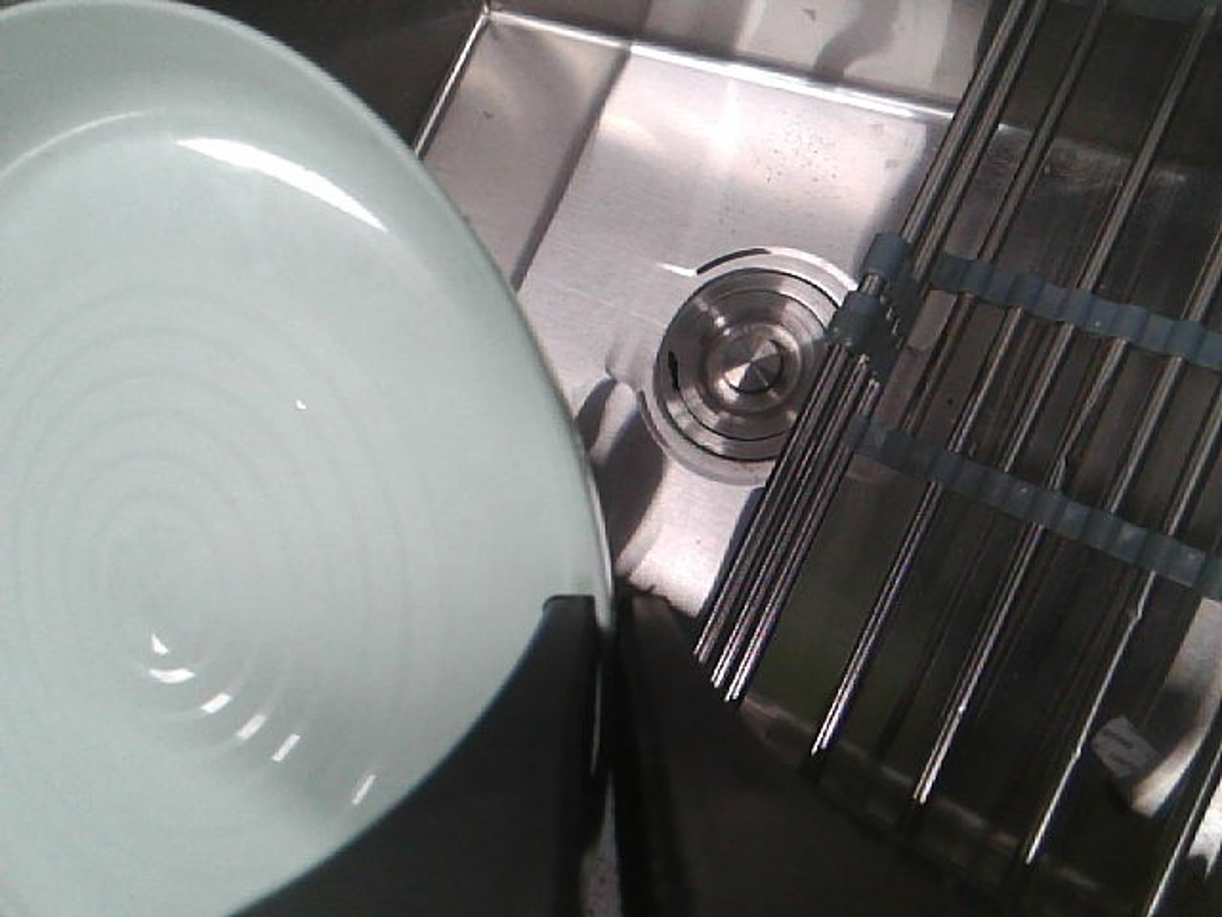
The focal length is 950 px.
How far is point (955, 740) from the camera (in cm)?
36.4
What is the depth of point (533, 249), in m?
0.585
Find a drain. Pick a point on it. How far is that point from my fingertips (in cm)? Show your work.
Where the fingertips would meet: pixel (605, 663), depth ~ 12.0 cm
Drain: pixel (739, 354), depth ~ 51.6 cm
Ahead = object depth - fingertip depth = 51.6 - 12.0 = 39.6 cm
Right of the fingertips ~ 7.4 cm
Down from the fingertips ~ -7.0 cm
Straight-line distance = sqrt(ahead**2 + right**2 + down**2) = sqrt(39.6**2 + 7.4**2 + (-7.0)**2) = 40.9 cm
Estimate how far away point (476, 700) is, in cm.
14.3
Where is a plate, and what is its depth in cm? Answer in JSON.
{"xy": [298, 511], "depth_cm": 15.5}
